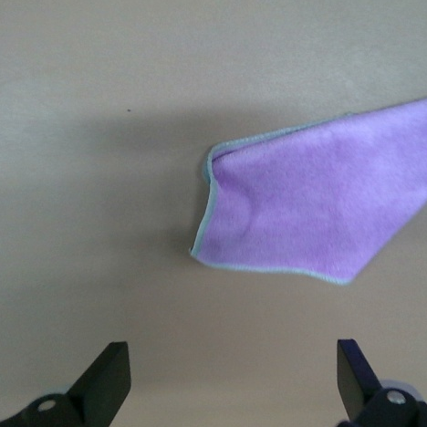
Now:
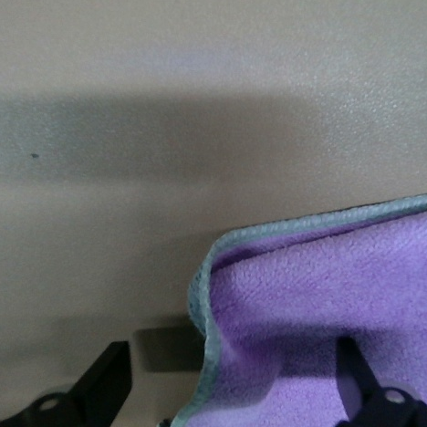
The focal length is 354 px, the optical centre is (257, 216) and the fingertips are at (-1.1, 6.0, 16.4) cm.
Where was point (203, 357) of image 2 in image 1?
[209, 195]
